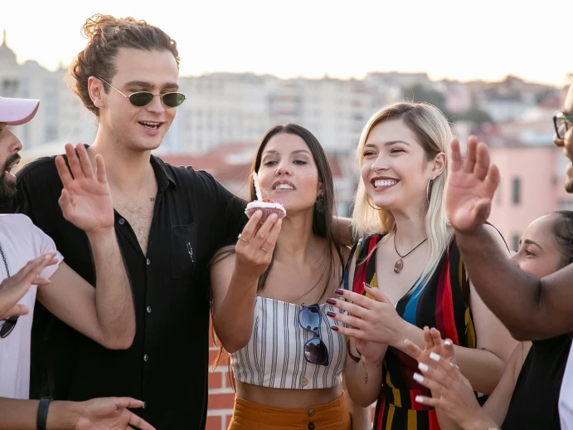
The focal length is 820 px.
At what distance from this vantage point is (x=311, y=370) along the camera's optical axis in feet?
11.8

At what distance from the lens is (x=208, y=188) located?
3936 millimetres

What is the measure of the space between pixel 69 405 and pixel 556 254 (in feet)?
5.84

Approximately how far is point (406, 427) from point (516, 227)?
205ft

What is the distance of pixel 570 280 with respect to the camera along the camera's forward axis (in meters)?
2.63

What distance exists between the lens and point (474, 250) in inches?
104

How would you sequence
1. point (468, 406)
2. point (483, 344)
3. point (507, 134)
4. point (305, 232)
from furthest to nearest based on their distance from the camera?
point (507, 134) → point (305, 232) → point (483, 344) → point (468, 406)

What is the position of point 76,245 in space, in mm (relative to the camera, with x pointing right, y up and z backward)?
(-900, -130, -3528)

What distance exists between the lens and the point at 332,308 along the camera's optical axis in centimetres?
375

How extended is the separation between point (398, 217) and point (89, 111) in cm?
161

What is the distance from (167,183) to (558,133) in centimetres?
185

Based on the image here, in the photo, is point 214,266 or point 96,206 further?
point 214,266

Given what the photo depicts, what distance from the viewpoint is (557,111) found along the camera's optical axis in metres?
2.66

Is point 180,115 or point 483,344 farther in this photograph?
point 180,115

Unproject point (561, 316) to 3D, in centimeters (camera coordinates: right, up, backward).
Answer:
(88, -33, -264)

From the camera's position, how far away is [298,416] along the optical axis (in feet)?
11.6

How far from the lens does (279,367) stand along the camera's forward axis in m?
3.57

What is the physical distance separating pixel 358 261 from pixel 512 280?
1.13 meters

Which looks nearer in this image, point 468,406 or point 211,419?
point 468,406

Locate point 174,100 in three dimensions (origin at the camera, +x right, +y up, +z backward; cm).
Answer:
(-51, 53, -377)

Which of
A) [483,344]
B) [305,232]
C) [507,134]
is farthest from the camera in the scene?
[507,134]

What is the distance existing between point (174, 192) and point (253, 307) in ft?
2.58

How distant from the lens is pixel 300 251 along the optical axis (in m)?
3.93
